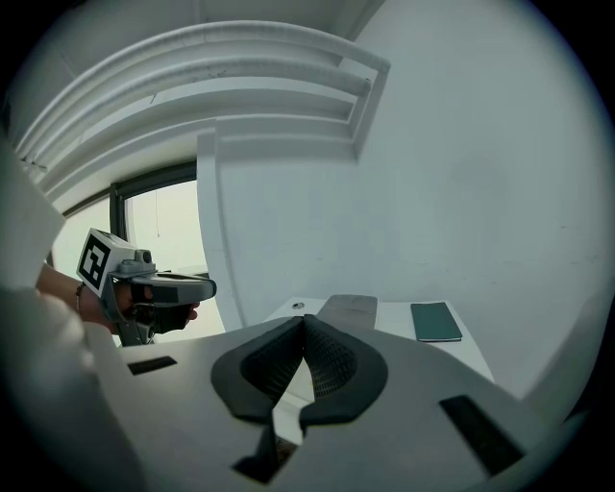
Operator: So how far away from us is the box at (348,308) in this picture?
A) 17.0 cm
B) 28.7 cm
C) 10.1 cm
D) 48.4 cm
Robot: D
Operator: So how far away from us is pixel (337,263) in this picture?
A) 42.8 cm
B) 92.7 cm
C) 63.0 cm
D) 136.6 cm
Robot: B
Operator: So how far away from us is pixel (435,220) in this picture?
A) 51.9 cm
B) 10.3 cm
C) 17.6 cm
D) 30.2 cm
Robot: A
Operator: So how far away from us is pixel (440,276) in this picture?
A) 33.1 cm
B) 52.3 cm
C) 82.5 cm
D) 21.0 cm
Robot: B
